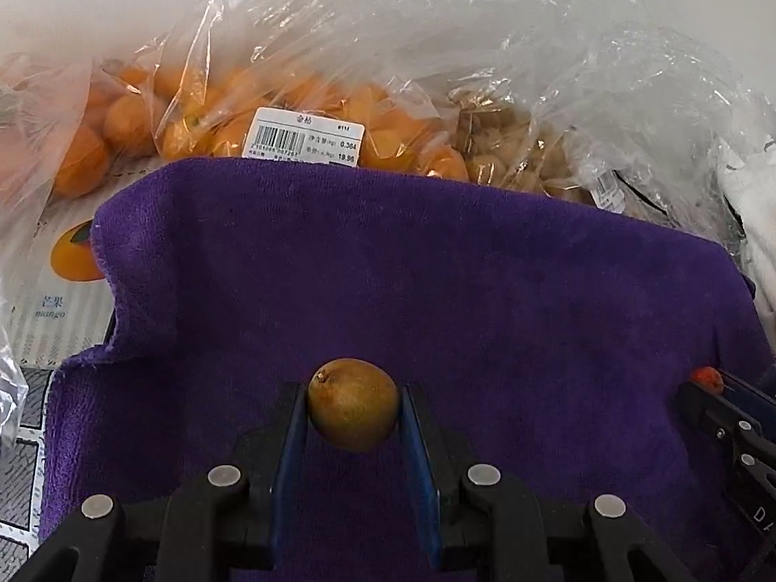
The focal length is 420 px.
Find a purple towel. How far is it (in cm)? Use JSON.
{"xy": [551, 327], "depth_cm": 17.9}
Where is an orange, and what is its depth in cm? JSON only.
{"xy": [84, 165], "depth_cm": 18.3}
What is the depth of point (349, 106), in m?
0.20
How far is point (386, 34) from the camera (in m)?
0.20
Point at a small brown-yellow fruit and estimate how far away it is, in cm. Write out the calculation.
Location: (352, 398)
Opposite edges: (353, 358), (353, 451)
Size in the image = 451 - 358 = 93 px
Physical size ≈ 2.5 cm
Depth = focal length · physical size / size in the image = 420 · 2.5 / 93 = 11.3 cm
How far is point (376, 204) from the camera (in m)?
0.17
